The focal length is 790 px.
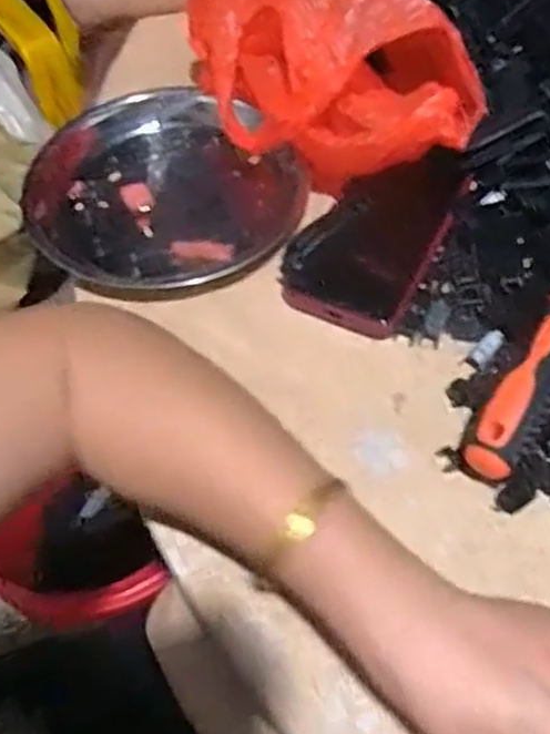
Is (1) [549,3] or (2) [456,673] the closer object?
(2) [456,673]

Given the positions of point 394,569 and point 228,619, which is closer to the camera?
point 394,569

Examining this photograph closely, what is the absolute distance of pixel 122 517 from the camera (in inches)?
43.69

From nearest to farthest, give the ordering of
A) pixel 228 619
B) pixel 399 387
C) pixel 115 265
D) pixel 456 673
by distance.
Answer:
pixel 456 673
pixel 228 619
pixel 399 387
pixel 115 265

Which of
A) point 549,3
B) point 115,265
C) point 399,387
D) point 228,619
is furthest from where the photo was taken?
point 549,3

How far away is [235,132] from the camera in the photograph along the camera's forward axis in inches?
20.76

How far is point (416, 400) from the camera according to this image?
1.472ft

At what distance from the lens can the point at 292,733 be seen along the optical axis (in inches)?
14.49

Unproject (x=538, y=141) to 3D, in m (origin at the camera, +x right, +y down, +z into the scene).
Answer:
(0.176, -0.151, 0.504)

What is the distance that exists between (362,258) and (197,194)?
123 millimetres

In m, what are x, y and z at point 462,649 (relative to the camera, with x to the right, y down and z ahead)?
(0.071, 0.106, 0.303)

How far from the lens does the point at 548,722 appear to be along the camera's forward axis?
29.2 centimetres

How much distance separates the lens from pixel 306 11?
478mm

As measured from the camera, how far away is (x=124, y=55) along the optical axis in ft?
2.164

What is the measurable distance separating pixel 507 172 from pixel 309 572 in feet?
1.040

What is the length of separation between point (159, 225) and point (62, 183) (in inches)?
3.15

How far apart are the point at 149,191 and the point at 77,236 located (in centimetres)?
5.9

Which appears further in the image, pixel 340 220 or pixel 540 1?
pixel 540 1

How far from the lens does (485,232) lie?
482 mm

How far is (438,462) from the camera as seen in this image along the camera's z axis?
1.404 feet

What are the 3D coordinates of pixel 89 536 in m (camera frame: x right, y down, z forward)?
(-0.249, 0.225, 1.106)

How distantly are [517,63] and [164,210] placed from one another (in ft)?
0.956

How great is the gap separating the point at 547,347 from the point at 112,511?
2.653 feet
